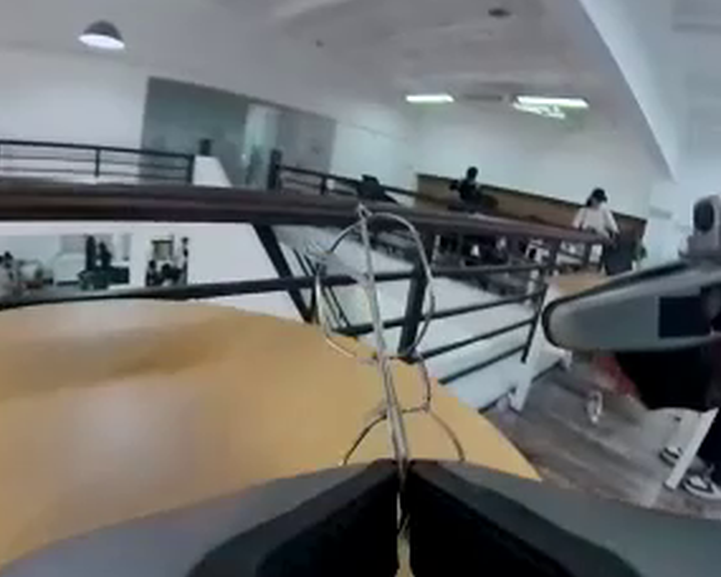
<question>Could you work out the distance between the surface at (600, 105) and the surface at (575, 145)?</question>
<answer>0.72m</answer>
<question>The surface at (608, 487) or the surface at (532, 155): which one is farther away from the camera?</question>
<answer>the surface at (532, 155)</answer>
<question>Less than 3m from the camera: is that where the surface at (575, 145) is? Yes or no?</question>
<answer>no</answer>
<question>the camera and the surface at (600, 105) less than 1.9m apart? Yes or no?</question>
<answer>no</answer>
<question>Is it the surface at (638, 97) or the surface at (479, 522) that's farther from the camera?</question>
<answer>the surface at (638, 97)</answer>
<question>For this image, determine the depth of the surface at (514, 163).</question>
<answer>5.50m</answer>
